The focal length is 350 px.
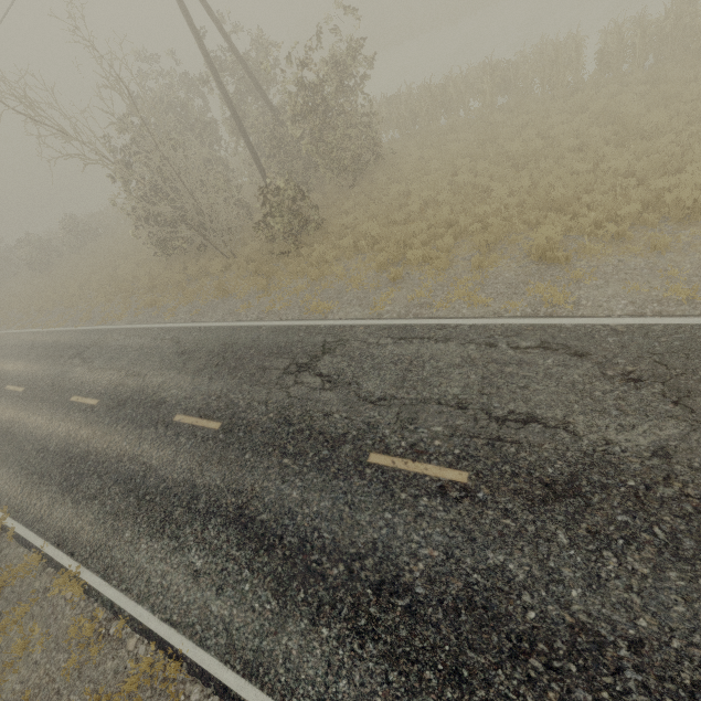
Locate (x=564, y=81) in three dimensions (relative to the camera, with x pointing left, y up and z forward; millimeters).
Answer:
(-8395, 10548, 13845)

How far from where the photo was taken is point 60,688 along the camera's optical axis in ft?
20.1

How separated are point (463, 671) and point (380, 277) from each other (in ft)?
29.2

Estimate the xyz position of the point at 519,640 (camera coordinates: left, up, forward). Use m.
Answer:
(-2.02, -3.47, 4.22)

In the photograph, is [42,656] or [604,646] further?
[42,656]

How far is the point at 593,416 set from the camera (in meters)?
5.57

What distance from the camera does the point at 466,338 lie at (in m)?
7.67

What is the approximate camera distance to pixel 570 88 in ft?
45.7

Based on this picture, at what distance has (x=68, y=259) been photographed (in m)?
27.7

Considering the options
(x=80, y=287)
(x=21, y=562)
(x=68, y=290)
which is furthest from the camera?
(x=80, y=287)

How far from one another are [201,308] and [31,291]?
21.6 metres

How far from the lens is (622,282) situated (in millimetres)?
7378

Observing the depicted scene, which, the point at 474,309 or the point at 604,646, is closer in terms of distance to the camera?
the point at 604,646

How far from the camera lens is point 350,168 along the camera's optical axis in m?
14.3

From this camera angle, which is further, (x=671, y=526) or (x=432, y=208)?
(x=432, y=208)

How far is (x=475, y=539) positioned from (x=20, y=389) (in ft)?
59.4

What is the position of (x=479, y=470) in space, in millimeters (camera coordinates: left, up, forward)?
(-2063, -1924, 5645)

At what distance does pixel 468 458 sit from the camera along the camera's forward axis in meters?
5.84

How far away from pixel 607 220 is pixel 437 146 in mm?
9099

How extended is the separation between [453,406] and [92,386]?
1239cm

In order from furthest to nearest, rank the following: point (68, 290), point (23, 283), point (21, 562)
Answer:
1. point (23, 283)
2. point (68, 290)
3. point (21, 562)

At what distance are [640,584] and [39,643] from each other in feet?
33.4

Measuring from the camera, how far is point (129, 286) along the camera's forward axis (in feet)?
58.0
